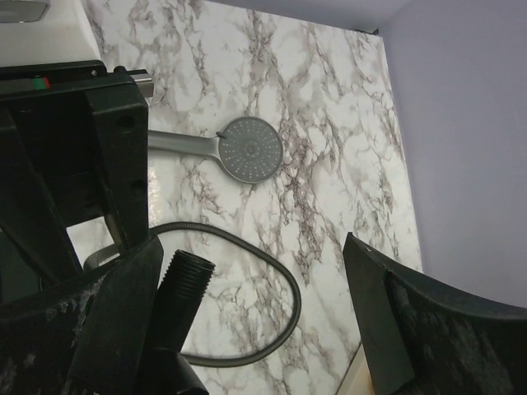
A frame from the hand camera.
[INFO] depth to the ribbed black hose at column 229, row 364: 514 millimeters
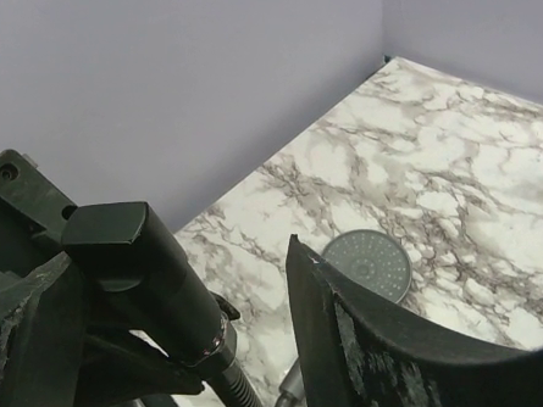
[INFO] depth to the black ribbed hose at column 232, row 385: 182 millimeters
